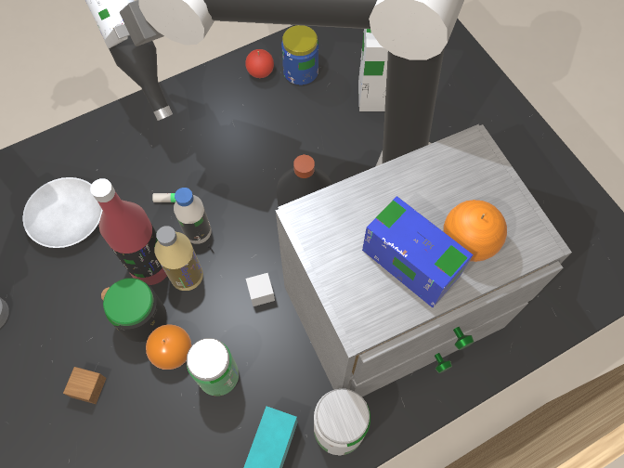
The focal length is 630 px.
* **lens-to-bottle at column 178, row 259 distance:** 102.8 centimeters
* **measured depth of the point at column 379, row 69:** 118.8 centimeters
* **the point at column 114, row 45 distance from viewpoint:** 104.8 centimeters
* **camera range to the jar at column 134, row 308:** 102.2 centimeters
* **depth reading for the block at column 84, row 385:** 103.8 centimeters
